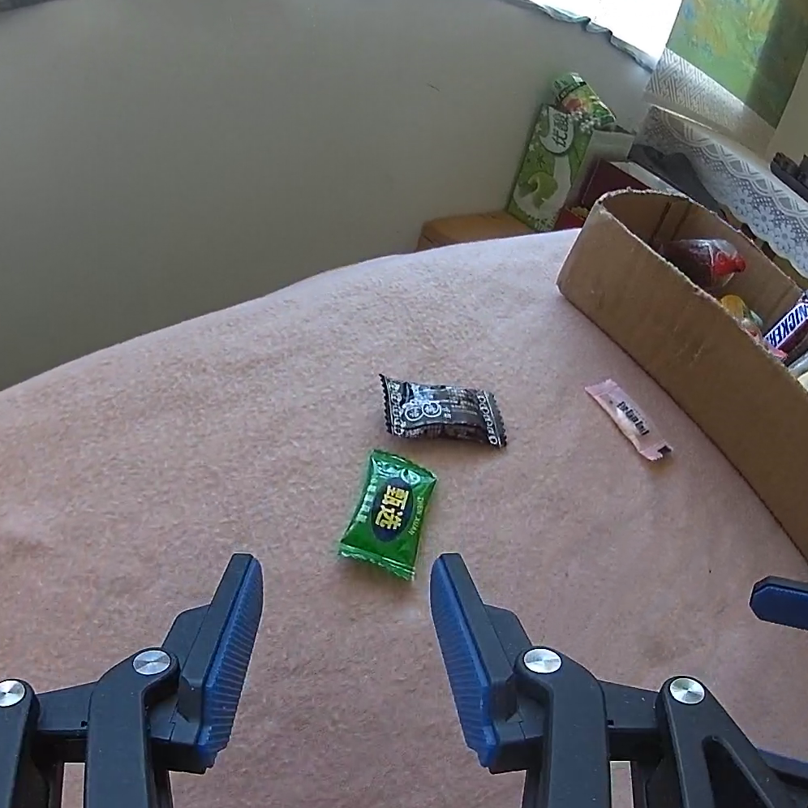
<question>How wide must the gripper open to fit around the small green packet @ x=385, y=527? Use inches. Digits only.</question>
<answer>0.9</answer>
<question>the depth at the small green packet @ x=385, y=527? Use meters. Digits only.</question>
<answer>0.160</answer>
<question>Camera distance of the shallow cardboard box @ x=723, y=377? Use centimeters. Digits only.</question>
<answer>18.9</answer>
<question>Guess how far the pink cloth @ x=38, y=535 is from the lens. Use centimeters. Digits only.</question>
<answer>14.3</answer>
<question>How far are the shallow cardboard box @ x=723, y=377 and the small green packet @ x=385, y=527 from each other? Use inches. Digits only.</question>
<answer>7.1</answer>
